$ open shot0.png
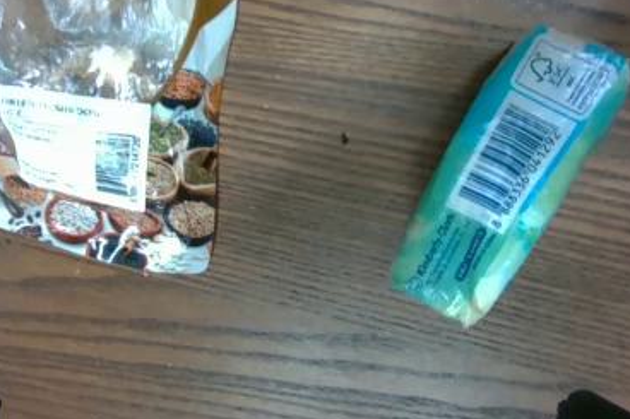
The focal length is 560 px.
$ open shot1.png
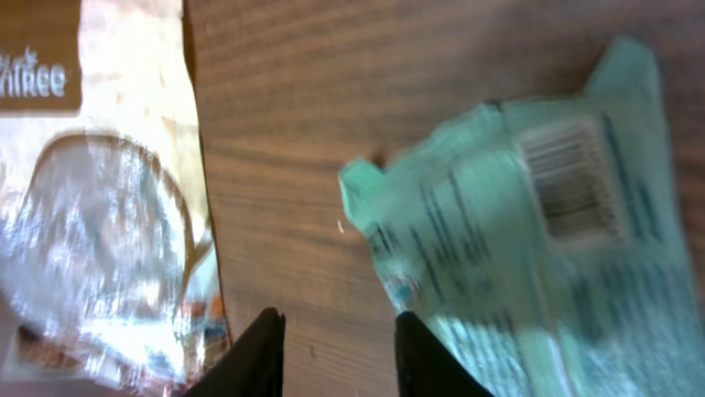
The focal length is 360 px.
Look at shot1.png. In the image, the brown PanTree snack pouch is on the left.
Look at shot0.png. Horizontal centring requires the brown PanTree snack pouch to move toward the right.
